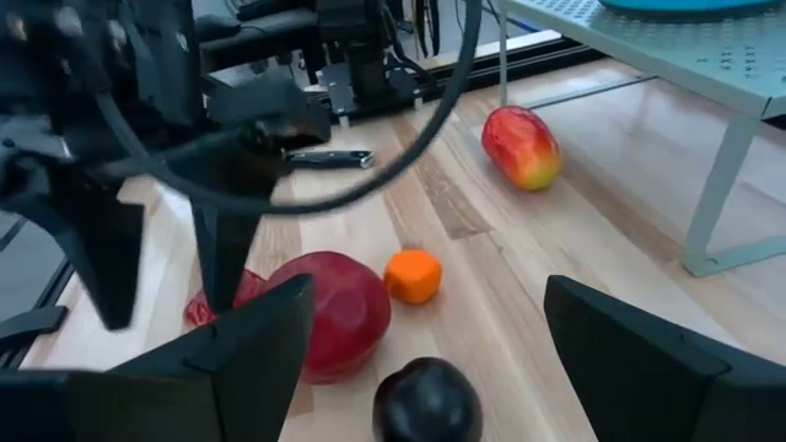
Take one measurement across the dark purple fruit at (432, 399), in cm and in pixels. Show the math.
Actual size ≈ 5.3 cm
Opposite edges: (375, 399), (478, 399)
Size in the image = 478 - 375 = 103 px
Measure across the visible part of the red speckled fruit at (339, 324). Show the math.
Actual size ≈ 7.6 cm
Opposite edges: (314, 252), (356, 370)
Size in the image = √((356 - 314)² + (370 - 252)²) = 125 px
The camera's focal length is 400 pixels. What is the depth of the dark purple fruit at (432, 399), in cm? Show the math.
Distance = focal length · actual size / size in the image = 400 · 5.3 / 103 = 20.6 cm
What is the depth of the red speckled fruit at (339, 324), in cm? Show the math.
Distance = focal length · actual size / size in the image = 400 · 7.6 / 125 = 24.3 cm
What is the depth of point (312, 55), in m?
0.904
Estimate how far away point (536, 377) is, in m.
0.244
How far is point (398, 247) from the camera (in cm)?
35.2
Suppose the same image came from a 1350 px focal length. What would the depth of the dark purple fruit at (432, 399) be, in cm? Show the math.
Distance = focal length · actual size / size in the image = 1350 · 5.3 / 103 = 69.5 cm
